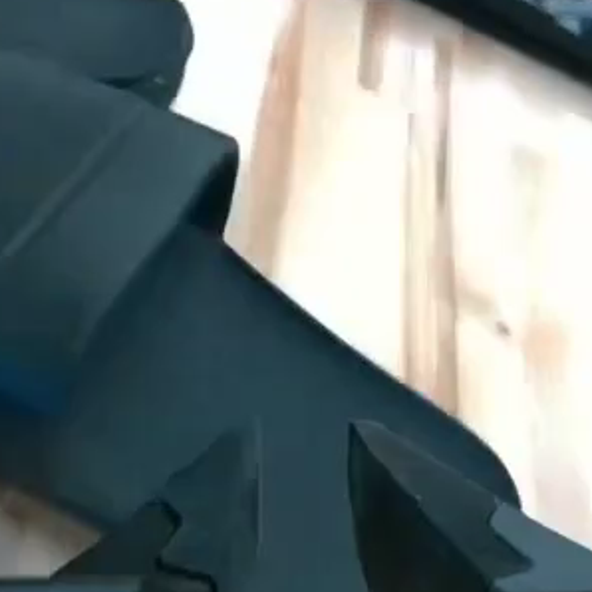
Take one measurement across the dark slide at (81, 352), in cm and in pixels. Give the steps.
True size ≈ 10.2 cm
Opposite edges: (16, 486), (194, 124)
Size in pixels = √((194 - 16)² + (486 - 124)²) = 403 px
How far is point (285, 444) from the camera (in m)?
0.19
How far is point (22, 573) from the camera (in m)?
0.16
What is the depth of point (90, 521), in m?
0.17
